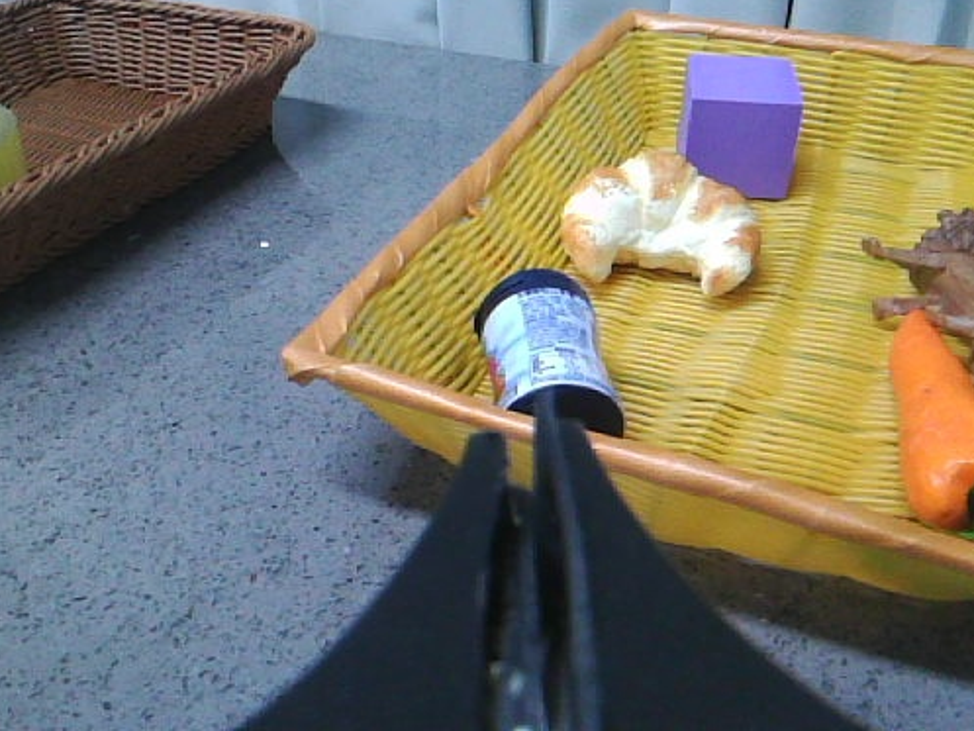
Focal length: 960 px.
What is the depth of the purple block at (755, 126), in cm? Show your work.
Actual size ≈ 6.2 cm
Edges: (683, 118), (800, 131)
Size in pixels = √((800 - 683)² + (131 - 118)²) = 118 px
Depth = focal length · actual size / size in pixels = 960 · 6.2 / 118 = 50.4 cm
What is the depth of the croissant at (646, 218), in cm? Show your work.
Actual size ≈ 9.5 cm
Edges: (563, 208), (759, 232)
Size in pixels = √((759 - 563)² + (232 - 208)²) = 197 px
Depth = focal length · actual size / size in pixels = 960 · 9.5 / 197 = 46.3 cm
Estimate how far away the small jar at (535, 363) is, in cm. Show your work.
Actual size ≈ 4.1 cm
Edges: (493, 376), (598, 345)
Size in pixels = √((598 - 493)² + (376 - 345)²) = 109 px
Depth = focal length · actual size / size in pixels = 960 · 4.1 / 109 = 36.1 cm
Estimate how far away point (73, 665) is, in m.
0.298
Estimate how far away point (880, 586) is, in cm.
31.4
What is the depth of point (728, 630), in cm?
7.3
